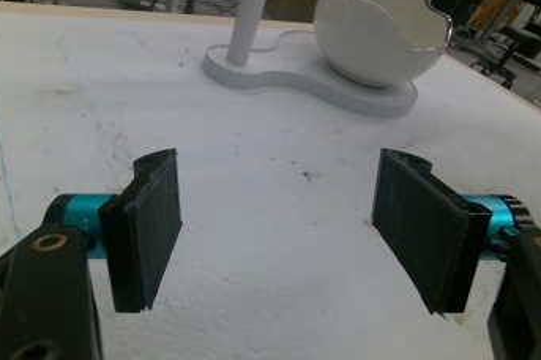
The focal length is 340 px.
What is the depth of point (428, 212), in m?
0.083
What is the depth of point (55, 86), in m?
0.236
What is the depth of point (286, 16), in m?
2.616
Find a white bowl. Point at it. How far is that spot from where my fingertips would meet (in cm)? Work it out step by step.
Where the fingertips would meet: at (277, 193), depth ≈ 11.4 cm
White bowl: at (384, 32), depth ≈ 29.6 cm
Ahead = object depth − fingertip depth = 29.6 − 11.4 = 18.2 cm
Right of the fingertips ≈ 10.9 cm
Down from the fingertips ≈ -12.8 cm
Distance = √(ahead² + right² + down²) = √(18.2² + 10.9² + (-12.8)²) = 24.8 cm
